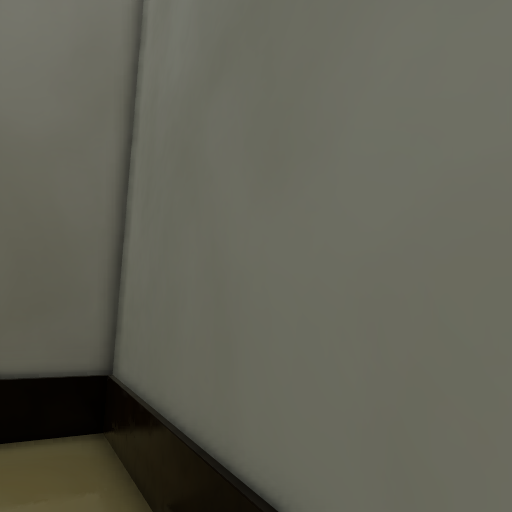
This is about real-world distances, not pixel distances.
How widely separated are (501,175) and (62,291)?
679 millimetres

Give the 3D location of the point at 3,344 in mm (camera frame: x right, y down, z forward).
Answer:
(-390, 137, 644)

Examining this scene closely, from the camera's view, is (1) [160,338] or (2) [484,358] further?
(1) [160,338]

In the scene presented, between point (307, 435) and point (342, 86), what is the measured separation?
0.211m

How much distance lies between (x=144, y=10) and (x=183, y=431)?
29.50 inches

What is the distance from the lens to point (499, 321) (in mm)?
158

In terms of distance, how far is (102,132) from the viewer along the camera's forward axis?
2.440ft

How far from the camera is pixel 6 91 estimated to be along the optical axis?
67.3cm

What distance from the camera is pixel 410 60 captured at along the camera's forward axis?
208mm

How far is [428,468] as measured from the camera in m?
0.178

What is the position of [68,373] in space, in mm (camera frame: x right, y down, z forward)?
(-309, 193, 686)

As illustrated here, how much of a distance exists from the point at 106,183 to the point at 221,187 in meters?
0.421

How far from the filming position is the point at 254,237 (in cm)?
33.0

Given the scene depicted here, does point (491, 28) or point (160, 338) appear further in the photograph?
point (160, 338)

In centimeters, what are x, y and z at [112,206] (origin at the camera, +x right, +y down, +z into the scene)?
(-25.6, -8.8, 74.2)

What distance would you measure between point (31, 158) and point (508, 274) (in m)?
0.721

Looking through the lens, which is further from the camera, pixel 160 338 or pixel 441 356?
pixel 160 338

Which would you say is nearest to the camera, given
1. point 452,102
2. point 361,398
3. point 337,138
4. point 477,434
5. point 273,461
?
point 477,434

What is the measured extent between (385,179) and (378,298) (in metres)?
0.061

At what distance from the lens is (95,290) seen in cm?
71.7

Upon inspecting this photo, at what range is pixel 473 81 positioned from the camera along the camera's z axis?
0.177m

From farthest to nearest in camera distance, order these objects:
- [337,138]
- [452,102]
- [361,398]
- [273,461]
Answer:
[273,461], [337,138], [361,398], [452,102]

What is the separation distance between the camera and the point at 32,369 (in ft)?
2.167
